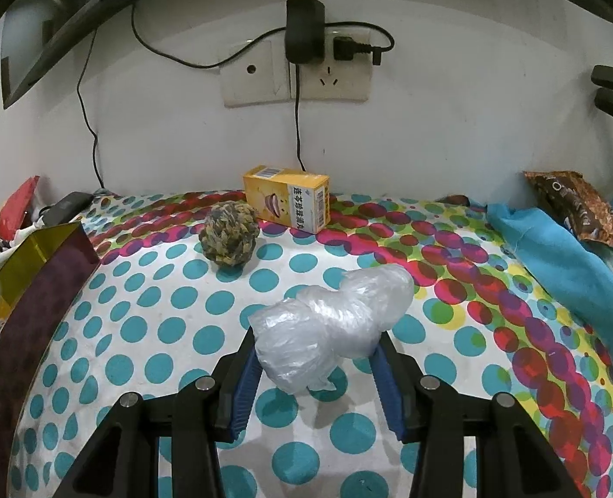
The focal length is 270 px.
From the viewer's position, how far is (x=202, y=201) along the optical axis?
1.114 feet

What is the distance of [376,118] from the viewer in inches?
10.53

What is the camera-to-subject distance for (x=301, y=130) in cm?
29.5

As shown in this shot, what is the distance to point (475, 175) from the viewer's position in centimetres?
27.6

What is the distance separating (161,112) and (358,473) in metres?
0.44

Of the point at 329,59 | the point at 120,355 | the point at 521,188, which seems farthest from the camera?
the point at 521,188

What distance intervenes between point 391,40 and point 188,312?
0.32 meters

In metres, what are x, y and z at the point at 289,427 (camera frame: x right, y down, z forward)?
(-0.010, 0.096, 0.121)

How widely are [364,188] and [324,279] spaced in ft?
0.53

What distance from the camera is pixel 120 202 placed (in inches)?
14.97

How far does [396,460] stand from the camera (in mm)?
99

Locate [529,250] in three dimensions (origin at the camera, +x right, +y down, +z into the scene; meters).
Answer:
(0.220, -0.002, 0.197)

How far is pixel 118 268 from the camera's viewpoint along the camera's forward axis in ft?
0.79

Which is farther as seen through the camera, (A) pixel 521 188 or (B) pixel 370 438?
(A) pixel 521 188

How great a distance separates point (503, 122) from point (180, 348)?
1.288 feet

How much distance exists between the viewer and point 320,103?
0.885 feet

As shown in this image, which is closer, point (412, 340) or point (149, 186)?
point (412, 340)

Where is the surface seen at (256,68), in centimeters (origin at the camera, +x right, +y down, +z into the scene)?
(-5.8, -20.5, 25.0)

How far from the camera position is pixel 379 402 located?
12.8 cm

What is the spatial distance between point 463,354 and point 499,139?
0.26 m

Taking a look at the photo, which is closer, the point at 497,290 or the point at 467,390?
the point at 467,390

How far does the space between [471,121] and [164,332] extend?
0.37m

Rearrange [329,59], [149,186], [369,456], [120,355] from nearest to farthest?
[369,456], [120,355], [329,59], [149,186]
